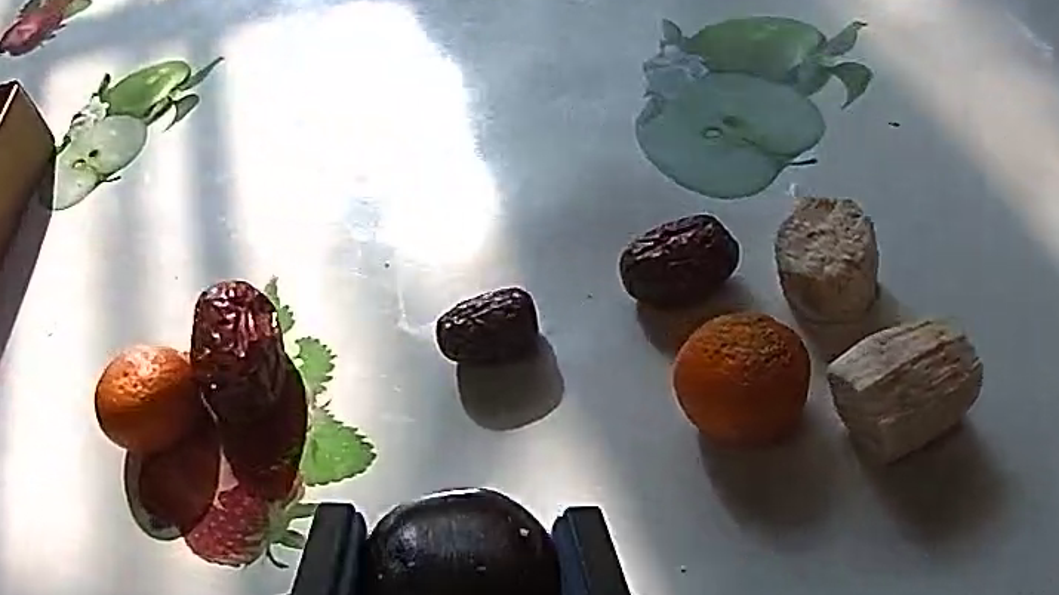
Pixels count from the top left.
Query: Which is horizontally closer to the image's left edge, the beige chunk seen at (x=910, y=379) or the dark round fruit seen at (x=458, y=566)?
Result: the dark round fruit
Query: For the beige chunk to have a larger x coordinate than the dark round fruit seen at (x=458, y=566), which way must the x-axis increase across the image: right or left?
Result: right
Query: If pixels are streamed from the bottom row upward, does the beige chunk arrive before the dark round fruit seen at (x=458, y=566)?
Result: no
